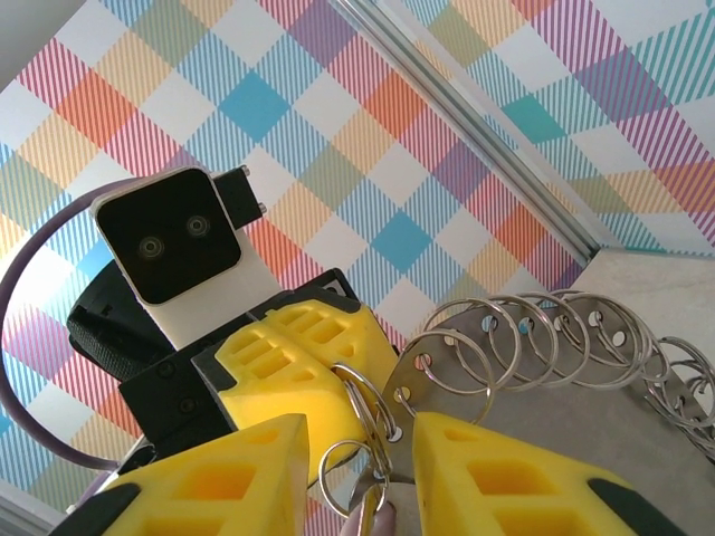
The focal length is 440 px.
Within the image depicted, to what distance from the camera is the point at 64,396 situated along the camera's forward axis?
2.362 feet

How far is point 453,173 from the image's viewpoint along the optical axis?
2.688 ft

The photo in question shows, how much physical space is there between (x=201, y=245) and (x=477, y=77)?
0.66m

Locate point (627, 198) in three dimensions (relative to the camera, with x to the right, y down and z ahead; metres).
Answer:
(0.430, -0.112, 0.681)

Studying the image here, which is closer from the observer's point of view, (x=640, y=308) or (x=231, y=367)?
(x=231, y=367)

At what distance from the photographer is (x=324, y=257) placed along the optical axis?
78.4cm

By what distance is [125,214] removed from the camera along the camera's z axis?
15.5 centimetres

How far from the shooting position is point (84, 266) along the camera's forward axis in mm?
707

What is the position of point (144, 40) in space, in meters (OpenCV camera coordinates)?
(-0.329, -0.363, 0.689)

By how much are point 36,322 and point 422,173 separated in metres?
0.70

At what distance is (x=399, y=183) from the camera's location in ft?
2.62

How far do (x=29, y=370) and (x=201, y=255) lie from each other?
28.61 inches

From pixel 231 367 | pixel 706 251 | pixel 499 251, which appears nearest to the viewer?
pixel 231 367

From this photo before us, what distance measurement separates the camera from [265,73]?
732mm

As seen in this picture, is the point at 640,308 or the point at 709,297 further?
the point at 640,308

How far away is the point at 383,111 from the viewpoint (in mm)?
780

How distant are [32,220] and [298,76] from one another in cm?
48.6
